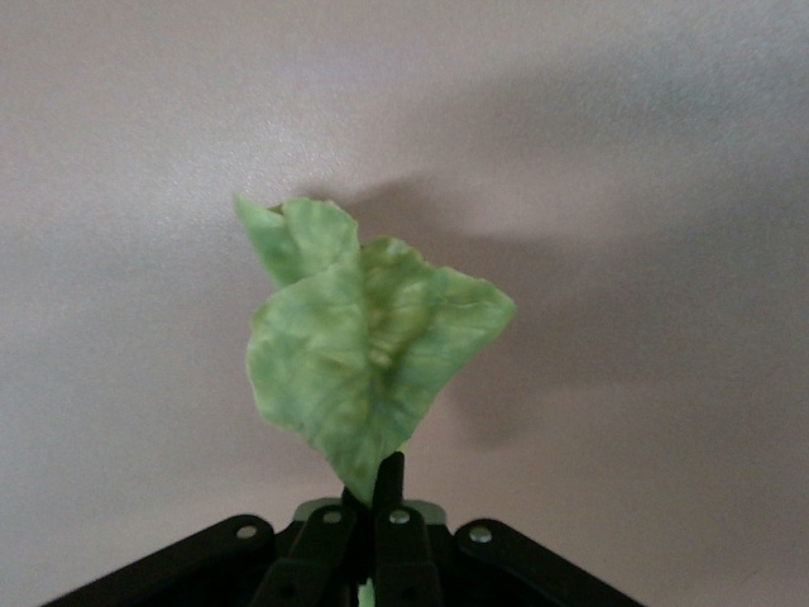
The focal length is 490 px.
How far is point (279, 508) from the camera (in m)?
0.252
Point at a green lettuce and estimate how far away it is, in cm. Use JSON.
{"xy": [367, 329], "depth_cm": 14.3}
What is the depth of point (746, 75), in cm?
17.7
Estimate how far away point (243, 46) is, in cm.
18.5
